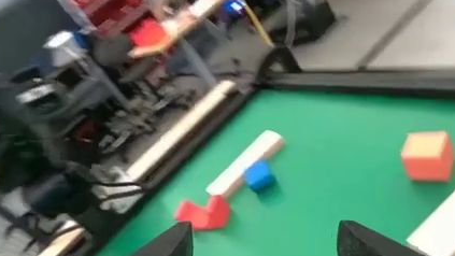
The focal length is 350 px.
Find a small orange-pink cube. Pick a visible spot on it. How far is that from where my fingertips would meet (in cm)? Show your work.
Where the fingertips would meet: at (264, 234), depth ≈ 10.9 cm
Small orange-pink cube: at (428, 150), depth ≈ 28.3 cm
Forward = object depth − fingertip depth = 28.3 − 10.9 = 17.4 cm
Right of the fingertips ≈ 15.2 cm
Down from the fingertips ≈ -3.9 cm
Total distance = √(forward² + right² + down²) = √(17.4² + 15.2² + (-3.9)²) = 23.4 cm
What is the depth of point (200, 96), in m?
3.360
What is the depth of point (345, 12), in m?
2.976
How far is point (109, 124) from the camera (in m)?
3.432
